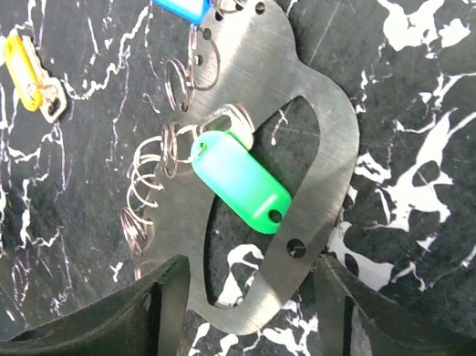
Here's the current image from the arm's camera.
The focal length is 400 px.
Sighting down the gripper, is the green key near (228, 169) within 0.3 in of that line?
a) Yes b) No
b)
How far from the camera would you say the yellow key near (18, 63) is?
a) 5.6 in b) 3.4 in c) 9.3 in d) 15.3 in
c)
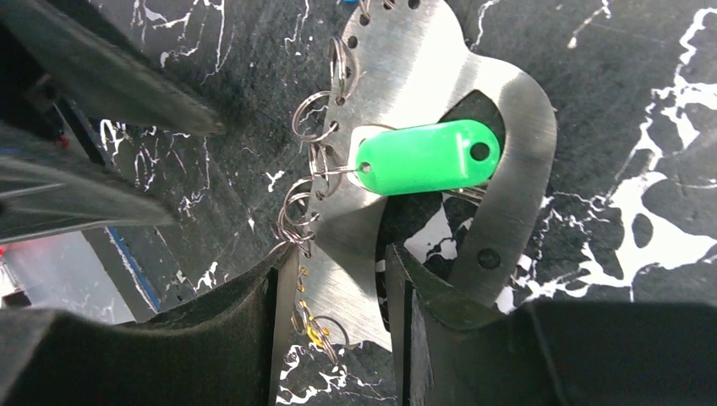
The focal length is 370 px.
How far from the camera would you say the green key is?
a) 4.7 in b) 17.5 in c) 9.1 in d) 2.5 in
a)
